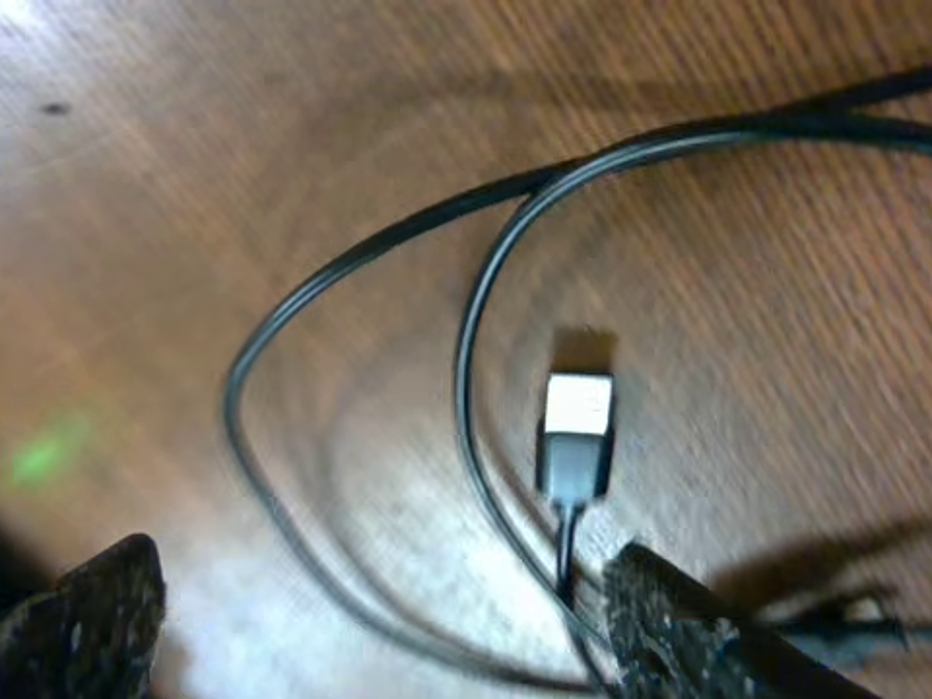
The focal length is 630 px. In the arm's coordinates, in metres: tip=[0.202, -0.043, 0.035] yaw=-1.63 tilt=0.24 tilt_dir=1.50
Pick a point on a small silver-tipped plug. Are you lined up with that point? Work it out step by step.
Small silver-tipped plug: pixel (577, 432)
Where the gripper would land: (446, 415)
Gap right in the image ~ 0.026 m
Gap up in the image ~ 0.005 m (measured in the arm's xy plane; from this camera angle, the point appears below the landing spot)
Image right, in the arm's axes = (cos(yaw), sin(yaw)) = (cos(-1.63), sin(-1.63)) = (-0.059, -0.998)
Image up, in the arm's axes = (-sin(yaw), cos(yaw)) = (0.998, -0.059)
Move = gap right * image right + gap up * image up = 0.026 * (-0.059, -0.998) + 0.005 * (0.998, -0.059) = (0.003, -0.026) m
Goal = tip + move = (0.202, -0.043) + (0.003, -0.026) = (0.205, -0.069) m
Length of the move = sqrt(0.003**2 + (-0.026)**2) = 0.026 m
Lined up (within 0.02 m)? 0.026 >= 0.02, so no
